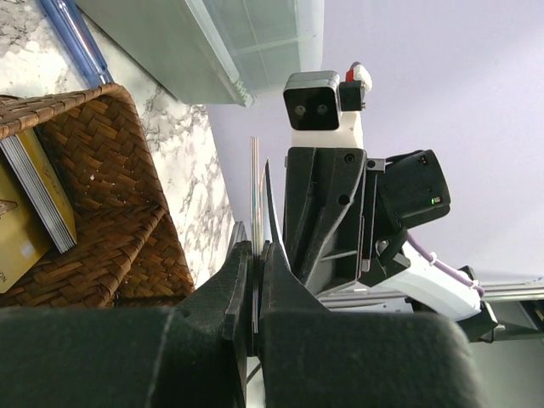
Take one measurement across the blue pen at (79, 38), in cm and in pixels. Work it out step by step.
Actual span ~ 2.2 cm
Edges: (66, 46), (90, 33)
Apparent span = sqrt((90 - 66)**2 + (46 - 33)**2) = 27 px
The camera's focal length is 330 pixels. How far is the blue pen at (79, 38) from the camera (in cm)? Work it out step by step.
Depth = focal length * actual span / apparent span = 330 * 2.2 / 27 = 26.9 cm
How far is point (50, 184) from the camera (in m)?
0.208
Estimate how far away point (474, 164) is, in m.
0.718
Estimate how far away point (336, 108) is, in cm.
25.5
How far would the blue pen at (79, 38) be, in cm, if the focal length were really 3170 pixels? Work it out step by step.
Depth = focal length * actual span / apparent span = 3170 * 2.2 / 27 = 258.3 cm
